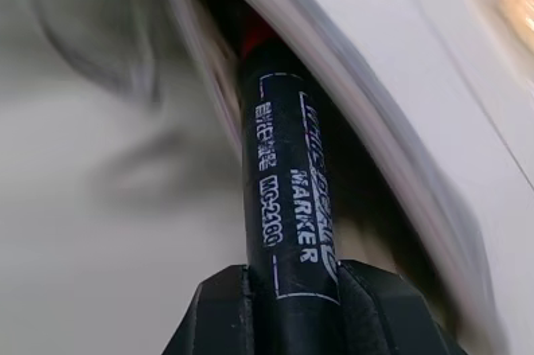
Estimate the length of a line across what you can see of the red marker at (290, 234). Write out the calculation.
True size ≈ 1.7 cm
Edge pixels: (246, 238), (333, 232)
Apparent size = sqrt((333 - 246)^2 + (238 - 232)^2) = 87 px
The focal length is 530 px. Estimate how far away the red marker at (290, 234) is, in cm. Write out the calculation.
Depth = focal length * true size / apparent size = 530 * 1.7 / 87 = 10.4 cm
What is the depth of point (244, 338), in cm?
7.2
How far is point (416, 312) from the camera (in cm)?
7.4
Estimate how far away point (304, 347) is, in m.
0.085
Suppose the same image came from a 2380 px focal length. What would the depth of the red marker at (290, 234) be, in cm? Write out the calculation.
Depth = focal length * true size / apparent size = 2380 * 1.7 / 87 = 46.5 cm
